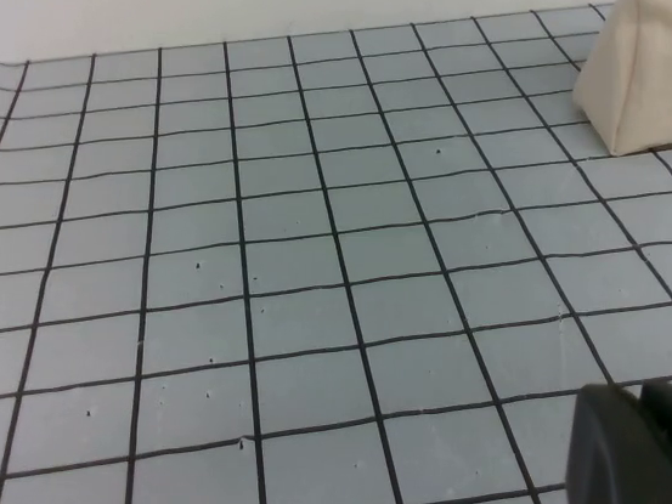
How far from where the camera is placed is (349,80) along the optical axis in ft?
1.77

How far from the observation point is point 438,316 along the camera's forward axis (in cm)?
35.1

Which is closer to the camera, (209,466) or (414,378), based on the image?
(209,466)

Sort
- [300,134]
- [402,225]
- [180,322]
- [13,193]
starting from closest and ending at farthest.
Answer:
1. [180,322]
2. [402,225]
3. [13,193]
4. [300,134]

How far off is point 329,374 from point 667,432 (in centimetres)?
23.8

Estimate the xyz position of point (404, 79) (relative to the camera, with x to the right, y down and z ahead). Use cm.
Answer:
(5.0, -12.7, 53.9)

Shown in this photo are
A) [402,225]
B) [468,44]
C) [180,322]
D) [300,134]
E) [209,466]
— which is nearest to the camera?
[209,466]

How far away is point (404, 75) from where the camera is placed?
544 millimetres

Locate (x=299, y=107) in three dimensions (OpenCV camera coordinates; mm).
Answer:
(-25, -101, 513)

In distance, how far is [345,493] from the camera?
0.28 m

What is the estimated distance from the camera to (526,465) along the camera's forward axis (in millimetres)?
287

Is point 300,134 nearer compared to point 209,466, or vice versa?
point 209,466

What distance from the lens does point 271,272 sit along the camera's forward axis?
379mm

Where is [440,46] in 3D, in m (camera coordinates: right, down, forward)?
(0.082, -0.162, 0.578)

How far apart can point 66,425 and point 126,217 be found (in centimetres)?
14.4

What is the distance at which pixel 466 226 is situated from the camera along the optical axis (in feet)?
1.32

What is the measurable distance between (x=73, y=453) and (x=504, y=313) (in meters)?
0.20

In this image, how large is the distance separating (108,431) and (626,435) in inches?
10.07

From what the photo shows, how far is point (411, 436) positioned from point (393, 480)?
0.02 m

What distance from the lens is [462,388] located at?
1.040ft

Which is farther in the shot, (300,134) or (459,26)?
(459,26)

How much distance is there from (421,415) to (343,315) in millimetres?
68

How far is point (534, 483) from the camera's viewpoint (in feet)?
0.92
